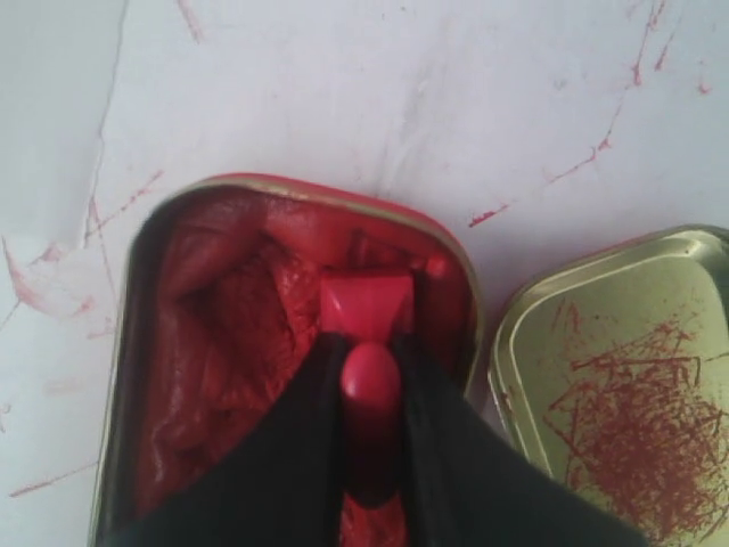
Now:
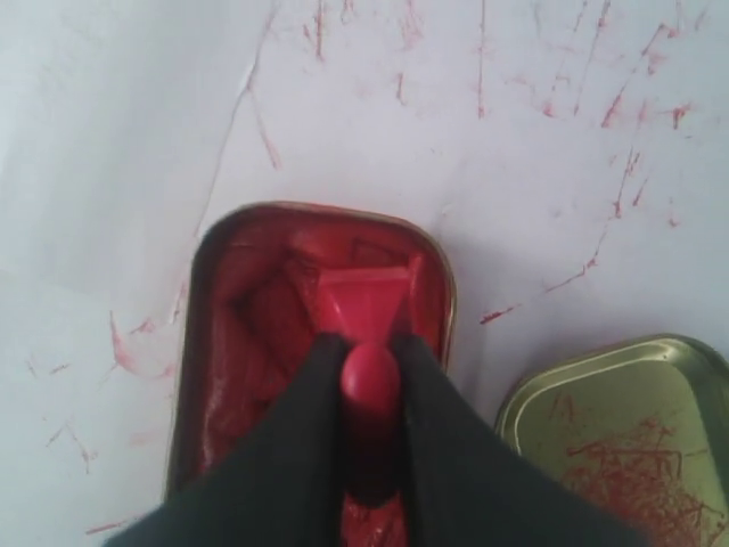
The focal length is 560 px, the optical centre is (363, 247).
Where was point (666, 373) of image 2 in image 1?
[688, 270]
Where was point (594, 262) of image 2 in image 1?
[606, 143]
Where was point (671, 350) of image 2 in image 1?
[696, 243]
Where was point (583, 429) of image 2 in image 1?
[590, 340]
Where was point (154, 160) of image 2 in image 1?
[31, 33]
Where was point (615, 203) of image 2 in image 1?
[634, 67]
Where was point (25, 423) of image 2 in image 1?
out of view
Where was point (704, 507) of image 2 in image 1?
[723, 415]
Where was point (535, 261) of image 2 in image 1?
[535, 145]
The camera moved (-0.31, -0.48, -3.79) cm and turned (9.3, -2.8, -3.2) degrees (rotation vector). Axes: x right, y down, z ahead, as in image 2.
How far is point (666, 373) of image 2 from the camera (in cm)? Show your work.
In image 1: (688, 270)
Lens distortion: small
Corrected for the turn = (688, 270) rotated by (-9.3, 2.8, 3.2) degrees = (729, 385)
Disparity in x = 729 - 666 = 63 px
Pixels from centre = 729 - 363 = 366 px
Depth = (focal length * move right - pixels from centre * move ahead) / disparity = (560 * (-0.31) - 366 * (-3.79)) / 63 = (-173.6 - (-1387.14)) / 63 = 1213.54 / 63 = 19.3 cm
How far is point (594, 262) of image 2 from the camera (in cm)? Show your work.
In image 1: (606, 143)
Lens distortion: small
Corrected for the turn = (606, 143) rotated by (-9.3, 2.8, 3.2) degrees = (638, 248)
Disparity in x = 638 - 594 = 44 px
Pixels from centre = 638 - 363 = 275 px
Depth = (focal length * move right - pixels from centre * move ahead) / disparity = (560 * (-0.31) - 275 * (-3.79)) / 44 = (-173.6 - (-1042.25)) / 44 = 868.65 / 44 = 19.7 cm
